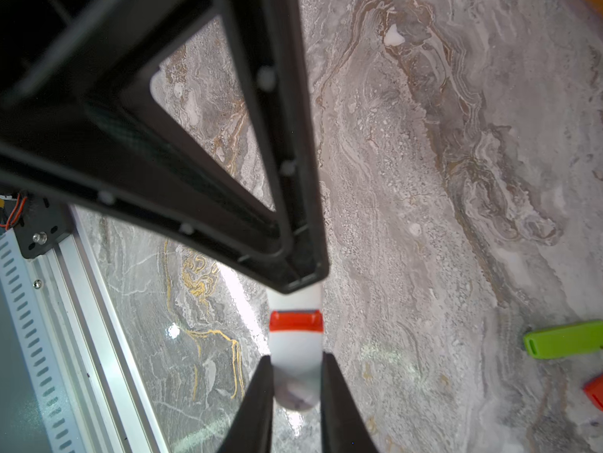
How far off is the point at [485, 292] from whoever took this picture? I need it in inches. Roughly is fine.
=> approx. 9 in
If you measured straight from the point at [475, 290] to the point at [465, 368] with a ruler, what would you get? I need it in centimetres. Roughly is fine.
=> approx. 6 cm
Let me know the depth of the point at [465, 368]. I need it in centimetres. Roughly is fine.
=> approx. 22 cm
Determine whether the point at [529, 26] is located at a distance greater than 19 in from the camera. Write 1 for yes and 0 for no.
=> 0
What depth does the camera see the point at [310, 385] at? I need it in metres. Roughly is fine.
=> approx. 0.08 m
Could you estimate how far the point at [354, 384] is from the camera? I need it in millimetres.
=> approx. 235 mm
